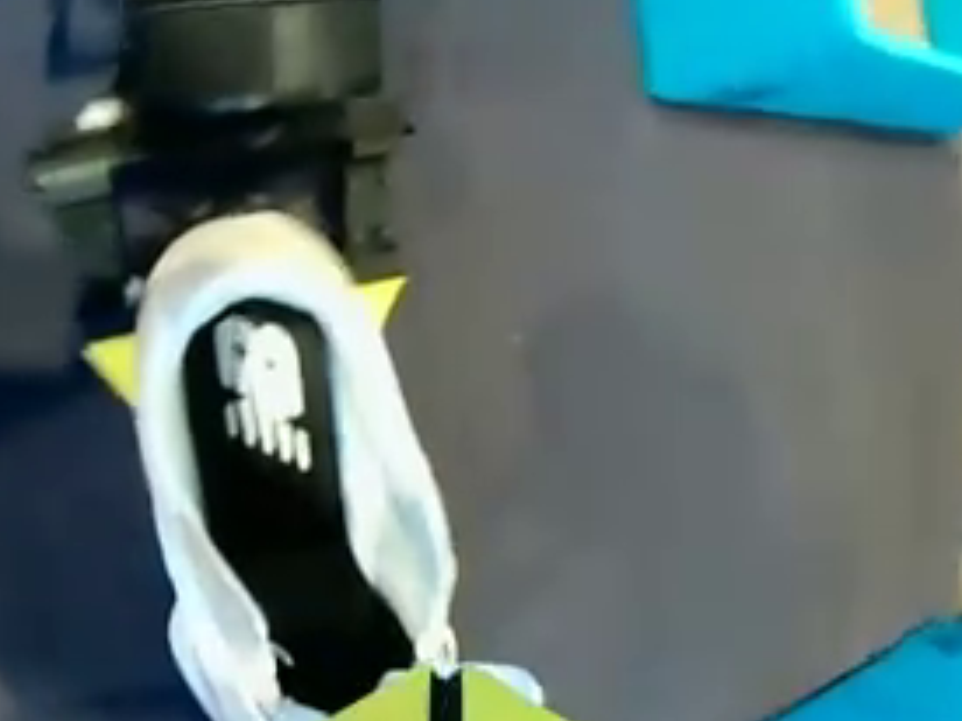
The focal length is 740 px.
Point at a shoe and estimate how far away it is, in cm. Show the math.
Position in the image: (295, 484)
Edge pixels: (151, 502), (417, 443)
Apparent size = √((417 - 151)² + (502 - 443)²) = 272 px
Physical size ≈ 9.2 cm
Distance = focal length · physical size / apparent size = 740 · 9.2 / 272 = 25.0 cm
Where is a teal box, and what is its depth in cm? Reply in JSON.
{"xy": [767, 19], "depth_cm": 26.9}
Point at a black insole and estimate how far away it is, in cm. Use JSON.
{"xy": [253, 369], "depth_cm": 26.6}
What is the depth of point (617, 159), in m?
0.356
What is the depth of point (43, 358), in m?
0.273
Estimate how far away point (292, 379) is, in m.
0.269
